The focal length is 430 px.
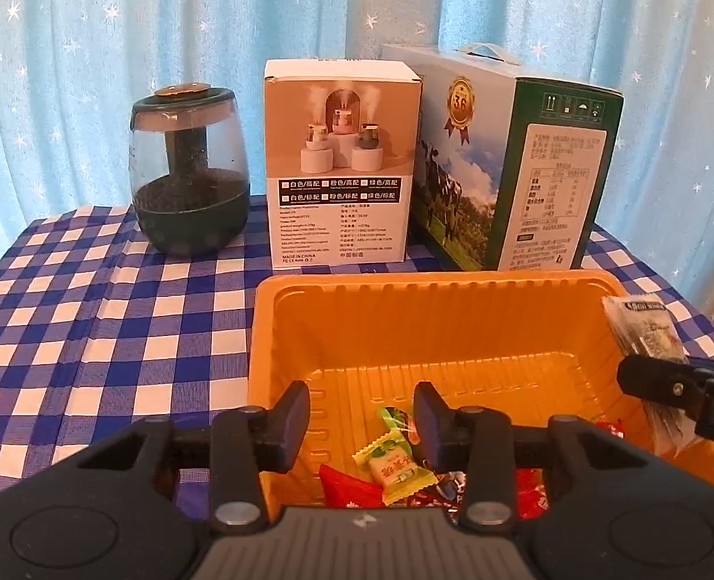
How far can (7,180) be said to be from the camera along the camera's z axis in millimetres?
680

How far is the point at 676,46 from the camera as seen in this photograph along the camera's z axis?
493 mm

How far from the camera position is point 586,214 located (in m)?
0.360

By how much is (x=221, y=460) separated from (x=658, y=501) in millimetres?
80

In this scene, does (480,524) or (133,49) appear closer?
(480,524)

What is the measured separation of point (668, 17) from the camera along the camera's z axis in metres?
0.467

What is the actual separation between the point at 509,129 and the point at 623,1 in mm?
538

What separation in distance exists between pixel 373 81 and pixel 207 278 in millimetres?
236

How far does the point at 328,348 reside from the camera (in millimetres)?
298

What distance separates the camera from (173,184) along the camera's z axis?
386 millimetres

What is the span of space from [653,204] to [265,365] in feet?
2.637

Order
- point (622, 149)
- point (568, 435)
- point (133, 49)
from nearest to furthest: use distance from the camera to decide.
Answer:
point (568, 435), point (133, 49), point (622, 149)

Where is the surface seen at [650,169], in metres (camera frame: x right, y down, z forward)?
(0.550, -0.225, 0.647)

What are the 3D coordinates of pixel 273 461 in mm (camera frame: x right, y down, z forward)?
(-19, 39, 90)

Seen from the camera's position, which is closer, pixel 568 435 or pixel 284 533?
pixel 284 533

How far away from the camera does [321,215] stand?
1.291ft

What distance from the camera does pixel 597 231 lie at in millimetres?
523
